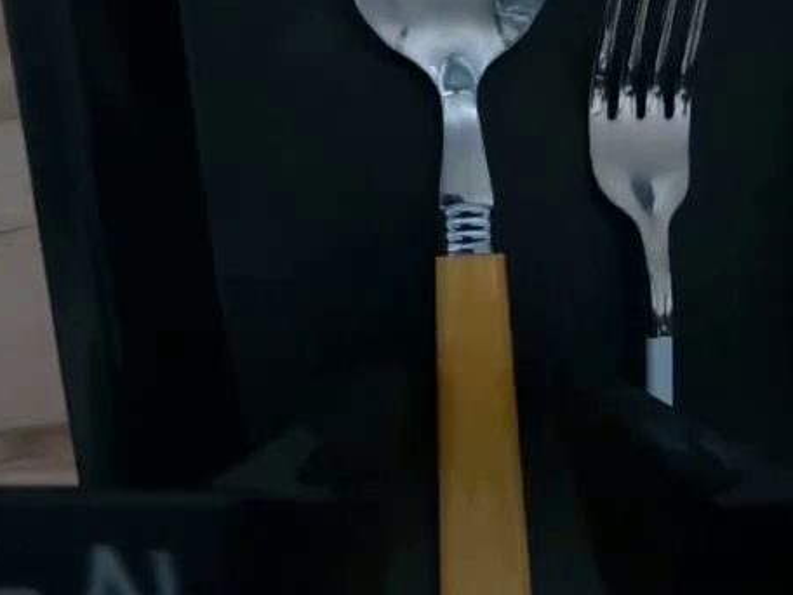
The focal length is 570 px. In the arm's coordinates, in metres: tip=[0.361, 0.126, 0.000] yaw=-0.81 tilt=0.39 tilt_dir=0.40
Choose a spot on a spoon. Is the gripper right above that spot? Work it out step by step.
Spoon: at (477, 369)
Where the gripper would land: (490, 385)
Offset right in the picture ~ -0.004 m
Offset up in the picture ~ 0.004 m
Picture right, in the arm's axes = (cos(yaw), sin(yaw)) = (cos(-0.81), sin(-0.81)) = (0.689, -0.724)
Picture up, in the arm's axes = (-sin(yaw), cos(yaw)) = (0.724, 0.689)
Move = offset right * picture right + offset up * picture up = -0.004 * (0.689, -0.724) + 0.004 * (0.724, 0.689) = (0.000, 0.006) m
Target = tip + move = (0.361, 0.126) + (0.000, 0.006) = (0.361, 0.132) m
Length of the move = sqrt(0.000**2 + 0.006**2) = 0.006 m
Lined up (within 0.02 m)? 0.006 < 0.02, so yes
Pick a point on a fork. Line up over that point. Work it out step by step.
Fork: at (654, 176)
Where the gripper would land: (490, 385)
Offset right in the picture ~ 0.036 m
Offset up in the picture ~ 0.042 m
Picture right, in the arm's axes = (cos(yaw), sin(yaw)) = (cos(-0.81), sin(-0.81)) = (0.689, -0.724)
Picture up, in the arm's axes = (-sin(yaw), cos(yaw)) = (0.724, 0.689)
Move = offset right * picture right + offset up * picture up = 0.036 * (0.689, -0.724) + 0.042 * (0.724, 0.689) = (0.055, 0.003) m
Target = tip + move = (0.361, 0.126) + (0.055, 0.003) = (0.416, 0.129) m
Length of the move = sqrt(0.055**2 + 0.003**2) = 0.055 m
Lined up already (within 0.02 m)? 0.055 >= 0.02, so no
